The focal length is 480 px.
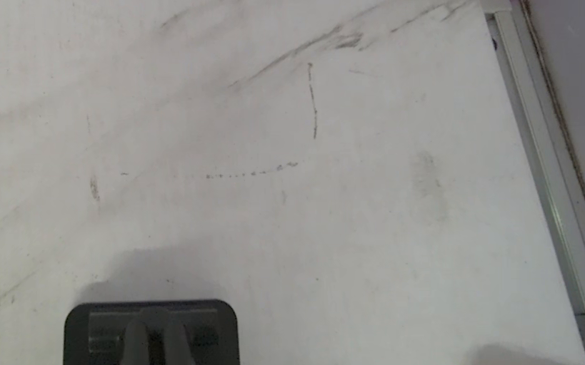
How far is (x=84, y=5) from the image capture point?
0.216m

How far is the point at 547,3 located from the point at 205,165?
254 millimetres

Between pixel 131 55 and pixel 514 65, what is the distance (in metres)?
0.216

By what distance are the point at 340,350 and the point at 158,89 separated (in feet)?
0.443

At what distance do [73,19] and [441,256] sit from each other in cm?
20.2

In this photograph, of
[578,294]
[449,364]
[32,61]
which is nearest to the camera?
[32,61]

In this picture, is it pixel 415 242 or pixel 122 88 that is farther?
pixel 415 242

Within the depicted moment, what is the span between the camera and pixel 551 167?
0.300 meters

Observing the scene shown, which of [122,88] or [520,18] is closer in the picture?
[122,88]

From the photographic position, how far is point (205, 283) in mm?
207

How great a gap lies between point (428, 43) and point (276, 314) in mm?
154

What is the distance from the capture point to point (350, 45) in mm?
258

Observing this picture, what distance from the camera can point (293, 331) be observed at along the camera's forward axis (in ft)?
0.707

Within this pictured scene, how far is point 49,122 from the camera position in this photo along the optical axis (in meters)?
0.198

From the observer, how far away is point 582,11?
330mm

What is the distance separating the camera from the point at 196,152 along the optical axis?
0.219m

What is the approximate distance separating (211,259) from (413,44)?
0.490ft

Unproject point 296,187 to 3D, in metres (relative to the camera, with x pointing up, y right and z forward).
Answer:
(-0.002, -0.001, 0.231)

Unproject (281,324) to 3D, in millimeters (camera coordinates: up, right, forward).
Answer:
(-57, -7, 215)

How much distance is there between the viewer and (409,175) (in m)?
0.252

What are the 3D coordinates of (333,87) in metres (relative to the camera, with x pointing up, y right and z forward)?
(0.045, 0.017, 0.249)

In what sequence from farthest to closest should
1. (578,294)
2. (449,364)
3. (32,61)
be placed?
1. (578,294)
2. (449,364)
3. (32,61)

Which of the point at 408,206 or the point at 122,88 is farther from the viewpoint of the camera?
the point at 408,206
